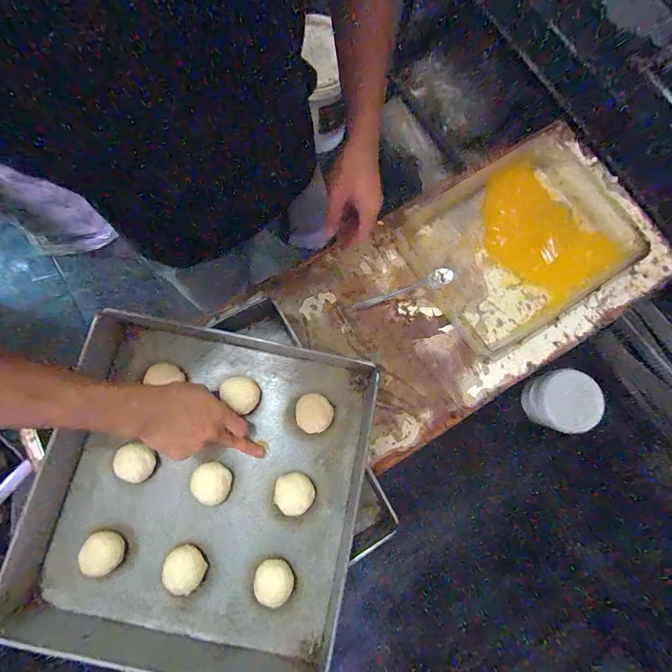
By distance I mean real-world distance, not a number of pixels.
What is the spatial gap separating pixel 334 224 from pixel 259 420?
0.32 metres

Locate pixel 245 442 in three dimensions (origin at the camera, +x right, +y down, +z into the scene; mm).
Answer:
(-133, 156, 496)

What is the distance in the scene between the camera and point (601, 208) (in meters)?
0.63

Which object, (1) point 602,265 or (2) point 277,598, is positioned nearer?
(2) point 277,598

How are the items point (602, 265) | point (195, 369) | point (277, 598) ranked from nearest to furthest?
point (277, 598)
point (195, 369)
point (602, 265)

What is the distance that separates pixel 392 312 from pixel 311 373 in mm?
199

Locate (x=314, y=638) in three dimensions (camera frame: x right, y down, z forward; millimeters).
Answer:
(-29, 410, 459)

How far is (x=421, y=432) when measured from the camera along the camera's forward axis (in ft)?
1.91

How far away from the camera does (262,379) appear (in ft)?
1.75

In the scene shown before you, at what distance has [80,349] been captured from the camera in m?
0.46

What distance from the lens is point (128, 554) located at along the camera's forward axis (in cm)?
47.3

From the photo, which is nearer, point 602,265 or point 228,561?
point 228,561

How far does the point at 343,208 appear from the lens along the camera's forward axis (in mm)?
484

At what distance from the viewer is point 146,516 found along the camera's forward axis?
48.9 cm

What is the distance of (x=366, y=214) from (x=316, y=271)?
177 mm

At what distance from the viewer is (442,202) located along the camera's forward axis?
0.66 m

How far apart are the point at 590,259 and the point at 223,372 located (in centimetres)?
67.6

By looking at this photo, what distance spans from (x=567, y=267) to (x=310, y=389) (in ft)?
1.71

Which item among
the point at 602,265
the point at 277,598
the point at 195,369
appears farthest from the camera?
the point at 602,265

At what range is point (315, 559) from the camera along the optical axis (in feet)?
1.59

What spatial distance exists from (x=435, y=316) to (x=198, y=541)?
0.53 metres

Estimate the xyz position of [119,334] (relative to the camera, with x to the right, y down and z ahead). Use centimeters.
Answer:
(-31.8, -0.2, 49.6)

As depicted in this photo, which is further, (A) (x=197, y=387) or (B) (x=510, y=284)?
(B) (x=510, y=284)
